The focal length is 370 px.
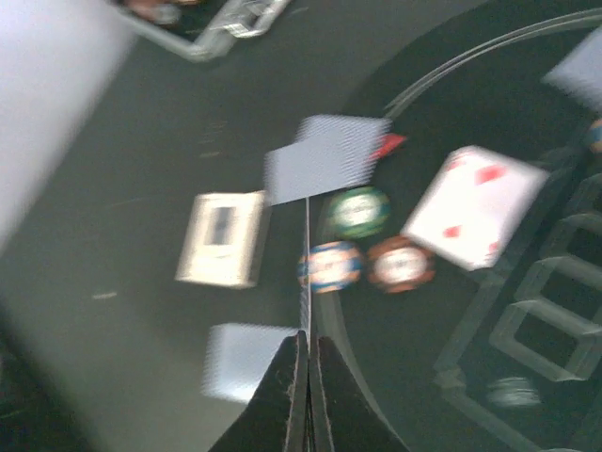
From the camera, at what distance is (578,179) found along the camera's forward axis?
26.3cm

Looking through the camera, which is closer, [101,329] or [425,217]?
[425,217]

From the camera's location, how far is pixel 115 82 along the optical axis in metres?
0.553

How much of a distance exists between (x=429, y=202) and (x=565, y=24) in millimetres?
187

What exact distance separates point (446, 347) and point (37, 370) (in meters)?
0.454

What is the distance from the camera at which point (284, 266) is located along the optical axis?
1.111ft

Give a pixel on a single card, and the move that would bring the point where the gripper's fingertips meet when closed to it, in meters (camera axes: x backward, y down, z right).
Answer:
[308, 273], offset (-0.219, 0.006, 0.006)

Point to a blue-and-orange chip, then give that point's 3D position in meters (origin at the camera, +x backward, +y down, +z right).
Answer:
(329,266), at (-0.301, 0.032, 0.026)

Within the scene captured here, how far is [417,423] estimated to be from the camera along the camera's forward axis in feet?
0.842

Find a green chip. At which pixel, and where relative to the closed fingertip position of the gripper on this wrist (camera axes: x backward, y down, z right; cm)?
(359, 212), offset (-21.3, -4.6, 5.0)

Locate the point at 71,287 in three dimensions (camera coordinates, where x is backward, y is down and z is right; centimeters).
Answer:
(-45.1, 7.5, -28.0)

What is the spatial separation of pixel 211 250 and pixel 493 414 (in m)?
0.263

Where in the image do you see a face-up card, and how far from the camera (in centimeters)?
(475,206), 28.5 centimeters

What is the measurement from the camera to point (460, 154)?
302 millimetres

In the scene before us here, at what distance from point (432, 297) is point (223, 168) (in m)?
0.254

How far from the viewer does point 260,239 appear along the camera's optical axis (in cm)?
35.9

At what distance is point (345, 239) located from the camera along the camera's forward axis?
1.053ft

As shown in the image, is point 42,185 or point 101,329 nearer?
point 101,329

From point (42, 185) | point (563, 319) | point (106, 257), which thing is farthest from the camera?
point (42, 185)

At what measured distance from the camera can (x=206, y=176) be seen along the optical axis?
415mm

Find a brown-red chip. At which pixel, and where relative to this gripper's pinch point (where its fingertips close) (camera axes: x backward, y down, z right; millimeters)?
[400, 265], offset (-190, -4, 77)

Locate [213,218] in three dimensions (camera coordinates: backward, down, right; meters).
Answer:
(-0.367, -0.008, -0.084)
